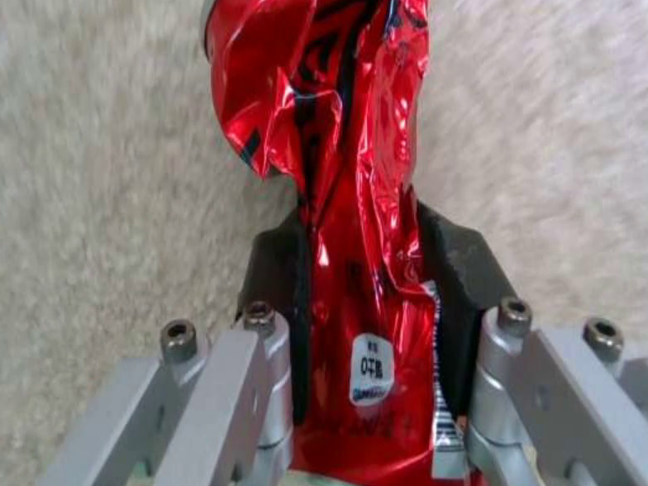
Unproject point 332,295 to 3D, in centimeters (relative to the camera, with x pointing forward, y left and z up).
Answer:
(10.3, -0.2, -1.0)

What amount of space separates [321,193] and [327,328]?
0.026 meters

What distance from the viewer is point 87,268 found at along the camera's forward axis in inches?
4.85

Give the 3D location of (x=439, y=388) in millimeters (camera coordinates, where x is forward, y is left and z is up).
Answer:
(100, -28, -27)

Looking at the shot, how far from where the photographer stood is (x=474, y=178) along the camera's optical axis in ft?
0.470

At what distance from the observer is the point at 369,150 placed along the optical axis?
0.100 metres

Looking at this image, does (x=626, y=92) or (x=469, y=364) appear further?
(x=626, y=92)

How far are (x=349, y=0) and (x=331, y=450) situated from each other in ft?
0.276

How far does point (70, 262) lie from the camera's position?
12.3 centimetres

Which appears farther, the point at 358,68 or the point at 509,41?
the point at 509,41

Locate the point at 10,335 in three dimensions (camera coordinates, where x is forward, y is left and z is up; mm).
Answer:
(123, 95, -21)

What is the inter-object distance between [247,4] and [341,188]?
3.9 centimetres

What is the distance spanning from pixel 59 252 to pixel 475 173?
0.453ft

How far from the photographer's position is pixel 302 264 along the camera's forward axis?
96 millimetres

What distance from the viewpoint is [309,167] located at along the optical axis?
0.341ft

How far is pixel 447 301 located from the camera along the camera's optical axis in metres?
0.095

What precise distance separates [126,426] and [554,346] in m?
0.072

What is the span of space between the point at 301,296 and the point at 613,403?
5.7 centimetres

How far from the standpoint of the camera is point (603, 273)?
0.147 metres

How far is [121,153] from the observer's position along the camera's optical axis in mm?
126

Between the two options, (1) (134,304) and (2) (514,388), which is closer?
(2) (514,388)
